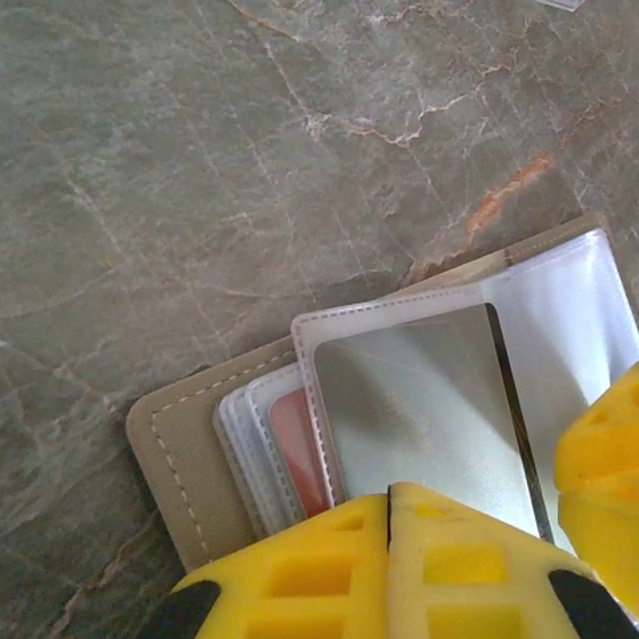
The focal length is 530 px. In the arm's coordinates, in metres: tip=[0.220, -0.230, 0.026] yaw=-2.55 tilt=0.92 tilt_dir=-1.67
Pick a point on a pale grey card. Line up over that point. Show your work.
Pale grey card: pixel (412, 413)
Where the gripper would land: (345, 505)
Gap right in the picture ≈ 0.015 m
Gap up in the picture ≈ 0.019 m
Picture right, in the arm's axes = (cos(yaw), sin(yaw)) = (cos(-2.55), sin(-2.55)) = (-0.830, -0.558)
Picture up, in the arm's axes = (-sin(yaw), cos(yaw)) = (0.558, -0.830)
Move = gap right * picture right + gap up * picture up = 0.015 * (-0.830, -0.558) + 0.019 * (0.558, -0.830) = (-0.002, -0.024) m
Target = tip + move = (0.220, -0.230) + (-0.002, -0.024) = (0.218, -0.254) m
Length of the move = sqrt((-0.002)^2 + (-0.024)^2) = 0.024 m
Lined up before the move (within 0.02 m)? 0.024 >= 0.02, so no
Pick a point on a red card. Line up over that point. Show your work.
Red card: pixel (296, 446)
Where the gripper would land: (345, 505)
Gap right in the picture ≈ -0.012 m
Gap up in the picture ≈ 0.012 m
Picture right, in the arm's axes = (cos(yaw), sin(yaw)) = (cos(-2.55), sin(-2.55)) = (-0.830, -0.558)
Picture up, in the arm's axes = (-sin(yaw), cos(yaw)) = (0.558, -0.830)
Move = gap right * picture right + gap up * picture up = -0.012 * (-0.830, -0.558) + 0.012 * (0.558, -0.830) = (0.017, -0.003) m
Target = tip + move = (0.220, -0.230) + (0.017, -0.003) = (0.237, -0.233) m
Length of the move = sqrt(0.017^2 + (-0.003)^2) = 0.017 m
Lined up before the move (within 0.02 m)? 0.017 < 0.02, so yes
